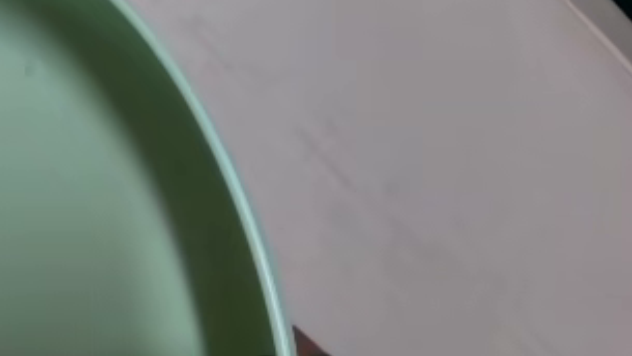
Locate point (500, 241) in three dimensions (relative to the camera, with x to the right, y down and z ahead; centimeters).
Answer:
(15.2, 5.2, 56.5)

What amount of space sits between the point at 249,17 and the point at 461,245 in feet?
0.839

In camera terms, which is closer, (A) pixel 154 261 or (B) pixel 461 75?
(A) pixel 154 261

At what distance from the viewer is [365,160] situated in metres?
0.552

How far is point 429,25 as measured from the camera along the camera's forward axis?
1.651ft

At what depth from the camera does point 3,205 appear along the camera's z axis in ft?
0.403

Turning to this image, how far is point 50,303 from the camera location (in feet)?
0.393

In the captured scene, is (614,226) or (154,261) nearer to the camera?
(154,261)

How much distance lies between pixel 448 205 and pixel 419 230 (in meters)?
0.033

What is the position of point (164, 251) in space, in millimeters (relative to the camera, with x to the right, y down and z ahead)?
(-26, 12, 113)

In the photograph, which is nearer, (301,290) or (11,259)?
(11,259)

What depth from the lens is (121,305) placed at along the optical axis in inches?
4.53

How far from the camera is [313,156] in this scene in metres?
0.555

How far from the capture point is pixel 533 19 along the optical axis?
0.494 m

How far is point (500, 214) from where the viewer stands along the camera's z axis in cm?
55.6

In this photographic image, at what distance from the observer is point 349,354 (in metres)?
0.632

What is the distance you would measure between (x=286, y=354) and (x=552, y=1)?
45.9cm

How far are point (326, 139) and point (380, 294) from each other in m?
0.153

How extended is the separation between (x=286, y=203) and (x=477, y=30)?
209mm

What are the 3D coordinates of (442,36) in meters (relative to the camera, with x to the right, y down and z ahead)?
(0.094, -0.106, 0.505)

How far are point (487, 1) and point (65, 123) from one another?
42.8 centimetres

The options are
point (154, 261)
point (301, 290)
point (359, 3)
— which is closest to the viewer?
point (154, 261)

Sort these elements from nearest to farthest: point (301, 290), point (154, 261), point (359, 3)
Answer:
point (154, 261) → point (359, 3) → point (301, 290)
